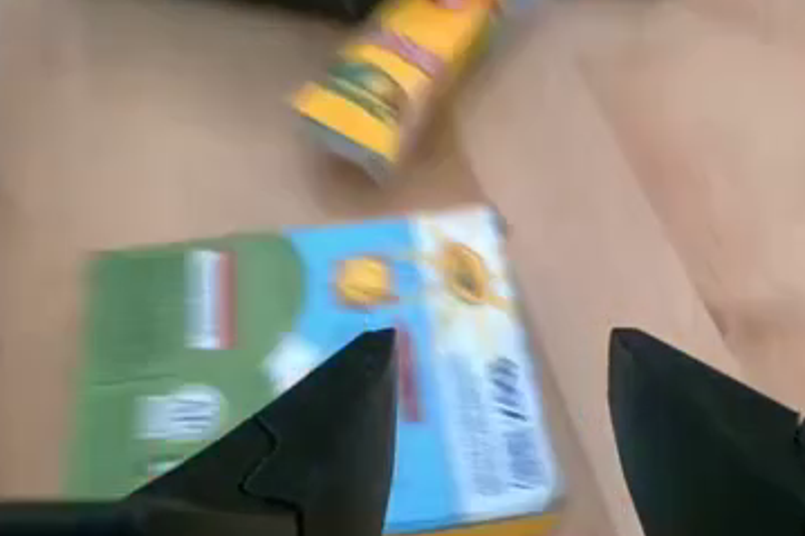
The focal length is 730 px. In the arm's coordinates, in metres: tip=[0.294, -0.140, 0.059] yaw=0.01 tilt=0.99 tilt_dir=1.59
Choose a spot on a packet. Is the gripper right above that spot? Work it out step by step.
Packet: at (474, 373)
Spot straight below the gripper: (497, 468)
Gap right in the picture ≈ -0.004 m
Gap up in the picture ≈ 0.021 m
Picture right, in the arm's axes = (cos(yaw), sin(yaw)) = (cos(0.01), sin(0.01)) = (1.000, 0.010)
Picture up, in the arm's axes = (-sin(yaw), cos(yaw)) = (-0.010, 1.000)
Move = gap right * picture right + gap up * picture up = -0.004 * (1.000, 0.010) + 0.021 * (-0.010, 1.000) = (-0.004, 0.021) m
Goal = tip + move = (0.294, -0.140) + (-0.004, 0.021) = (0.290, -0.119) m
Distance to move = sqrt((-0.004)^2 + 0.021^2) = 0.021 m
Lined up (within 0.02 m)? 0.021 >= 0.02, so no
